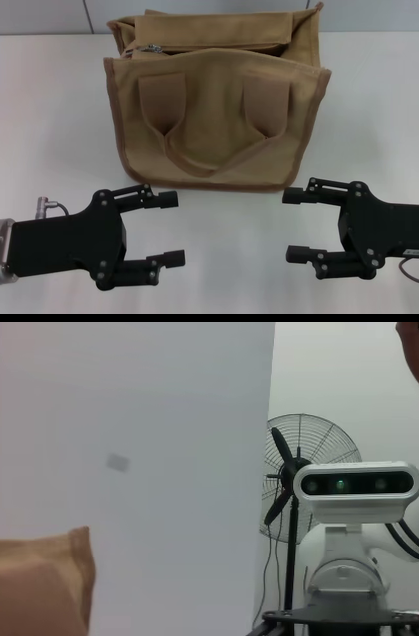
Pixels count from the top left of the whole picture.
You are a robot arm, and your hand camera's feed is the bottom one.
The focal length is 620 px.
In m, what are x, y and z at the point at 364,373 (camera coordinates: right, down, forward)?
(0.714, -0.489, 2.824)

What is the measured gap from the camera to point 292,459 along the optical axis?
269.9 cm

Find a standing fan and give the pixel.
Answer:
(288,472)

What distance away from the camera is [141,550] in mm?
856

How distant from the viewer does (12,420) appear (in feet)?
2.837

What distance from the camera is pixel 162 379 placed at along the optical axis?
85.1 cm

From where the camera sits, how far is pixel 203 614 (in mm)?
847

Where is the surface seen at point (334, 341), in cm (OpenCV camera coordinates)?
(57.5, -63.5, 282.7)

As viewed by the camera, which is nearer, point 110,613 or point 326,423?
point 110,613

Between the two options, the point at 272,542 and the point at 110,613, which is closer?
the point at 110,613

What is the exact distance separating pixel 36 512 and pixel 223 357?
1.099 feet

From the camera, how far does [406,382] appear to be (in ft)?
9.251

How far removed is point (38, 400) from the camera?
2.830 ft

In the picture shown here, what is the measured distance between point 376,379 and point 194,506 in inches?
85.93

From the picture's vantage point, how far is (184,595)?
850mm

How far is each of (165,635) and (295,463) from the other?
1.921 m

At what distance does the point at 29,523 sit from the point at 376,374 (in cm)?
227.2
